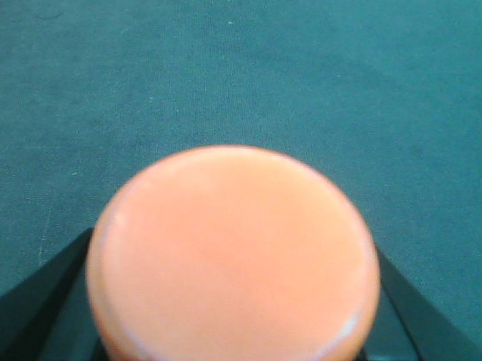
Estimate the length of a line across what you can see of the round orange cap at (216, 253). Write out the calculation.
Physical size: about 5.2 cm
Endpoints: (88, 253), (376, 253)
Size in pixels = 376 - 88 = 288 px
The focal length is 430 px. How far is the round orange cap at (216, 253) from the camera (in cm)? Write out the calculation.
Depth = focal length * physical size / size in pixels = 430 * 5.2 / 288 = 7.8 cm
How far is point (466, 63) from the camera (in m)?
0.552
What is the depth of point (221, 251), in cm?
7.6
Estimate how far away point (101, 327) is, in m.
0.068
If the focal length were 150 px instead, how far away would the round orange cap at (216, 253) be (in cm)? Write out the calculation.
Depth = focal length * physical size / size in pixels = 150 * 5.2 / 288 = 2.7 cm
